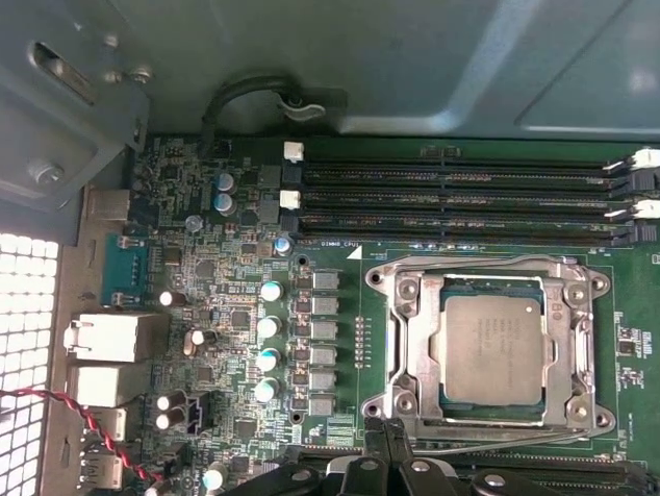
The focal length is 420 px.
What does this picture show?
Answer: It shows the inside of a metal computer case with a green circuit board, a processor in its socket, long black memory slots, and a dark gripper at the bottom edge.
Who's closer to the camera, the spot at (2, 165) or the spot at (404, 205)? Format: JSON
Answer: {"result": "spot at (2, 165)"}
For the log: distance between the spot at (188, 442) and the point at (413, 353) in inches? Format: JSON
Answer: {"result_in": 4.0}
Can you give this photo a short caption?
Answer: Inside an open computer
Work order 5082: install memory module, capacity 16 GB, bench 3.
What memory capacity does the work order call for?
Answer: The work order calls for 16 GB.
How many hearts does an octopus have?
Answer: An octopus has three hearts.
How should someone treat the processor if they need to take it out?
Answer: Power everything off, ground yourself, release the retention frame, and lift the chip straight up by its edges.
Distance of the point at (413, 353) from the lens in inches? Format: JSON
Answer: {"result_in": 6.6}
